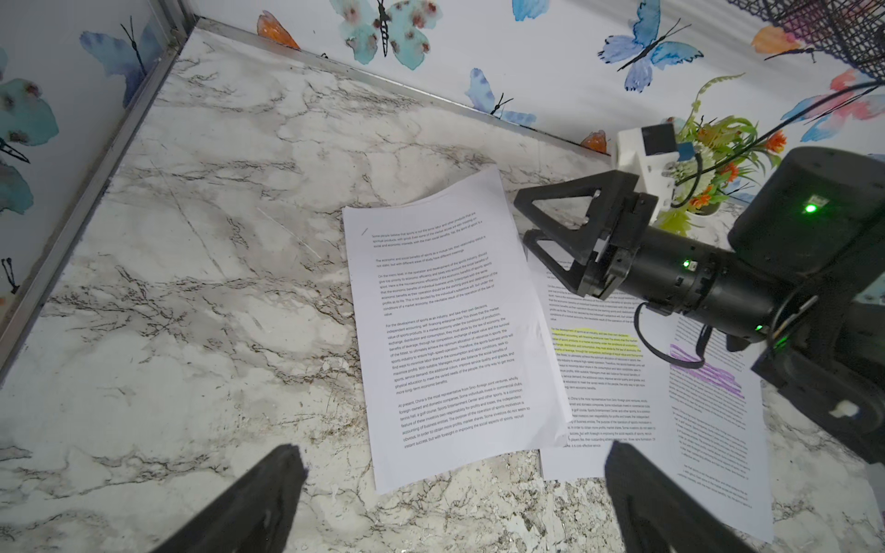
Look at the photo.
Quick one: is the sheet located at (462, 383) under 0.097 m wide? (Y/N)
N
